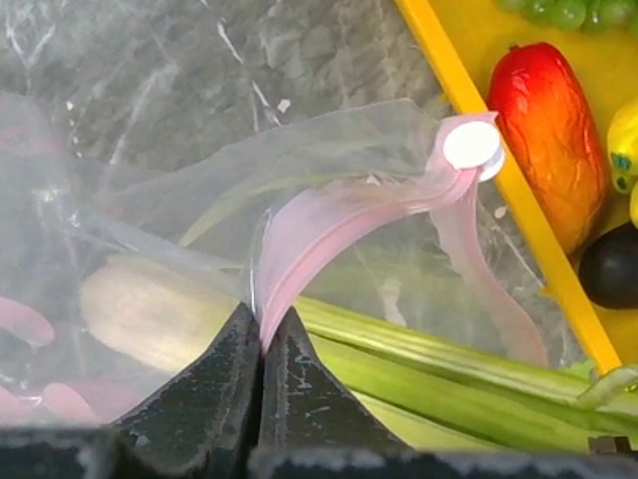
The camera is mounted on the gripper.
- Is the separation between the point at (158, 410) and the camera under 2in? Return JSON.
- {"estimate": false}
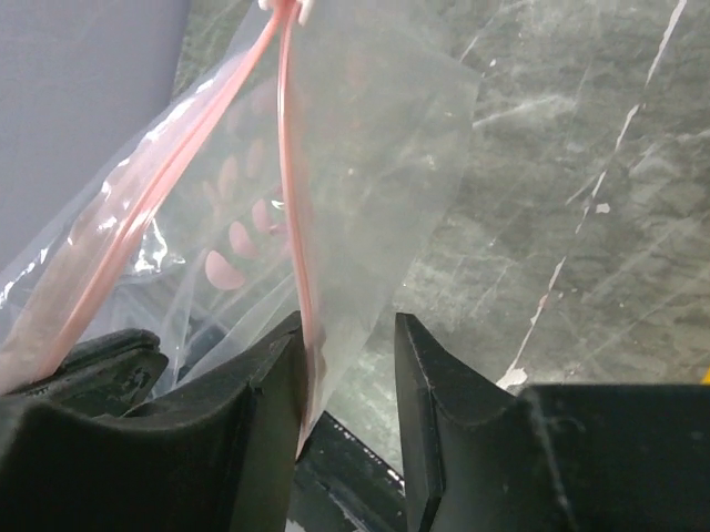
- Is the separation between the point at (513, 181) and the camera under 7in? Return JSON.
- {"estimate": false}
